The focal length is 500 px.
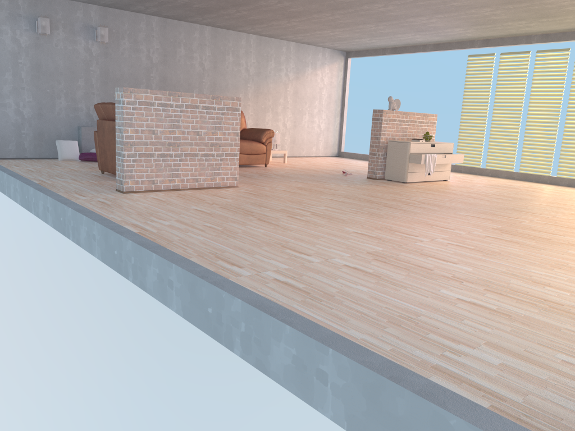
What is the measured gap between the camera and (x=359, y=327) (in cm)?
208

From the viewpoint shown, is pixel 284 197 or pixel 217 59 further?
pixel 217 59

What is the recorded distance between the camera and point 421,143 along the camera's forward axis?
7437 mm

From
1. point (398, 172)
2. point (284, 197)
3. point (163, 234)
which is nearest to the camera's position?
point (163, 234)

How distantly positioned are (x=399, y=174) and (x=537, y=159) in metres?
2.93

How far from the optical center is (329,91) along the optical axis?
38.1 ft

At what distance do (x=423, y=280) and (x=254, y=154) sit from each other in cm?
595

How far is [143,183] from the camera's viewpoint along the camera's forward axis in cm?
521

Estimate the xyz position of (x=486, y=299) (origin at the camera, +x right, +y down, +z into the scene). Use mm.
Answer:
(1003, 426, 2510)

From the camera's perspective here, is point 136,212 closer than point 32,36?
Yes

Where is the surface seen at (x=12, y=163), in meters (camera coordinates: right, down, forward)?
(-3.94, -0.74, 7.11)

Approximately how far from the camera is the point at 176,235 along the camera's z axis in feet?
11.4

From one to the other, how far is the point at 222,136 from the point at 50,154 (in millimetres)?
3796

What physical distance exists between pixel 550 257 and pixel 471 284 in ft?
3.48

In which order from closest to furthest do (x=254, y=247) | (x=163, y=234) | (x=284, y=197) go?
(x=254, y=247) → (x=163, y=234) → (x=284, y=197)

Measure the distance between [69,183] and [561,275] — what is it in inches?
193

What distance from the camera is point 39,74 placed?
7670mm

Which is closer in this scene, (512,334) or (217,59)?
(512,334)

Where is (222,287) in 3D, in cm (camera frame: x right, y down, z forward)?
(-27, 30, 207)

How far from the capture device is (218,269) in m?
2.76

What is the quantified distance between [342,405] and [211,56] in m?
8.89

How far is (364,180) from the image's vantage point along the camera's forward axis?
7.48 metres

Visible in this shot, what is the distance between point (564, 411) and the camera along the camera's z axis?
1537 mm
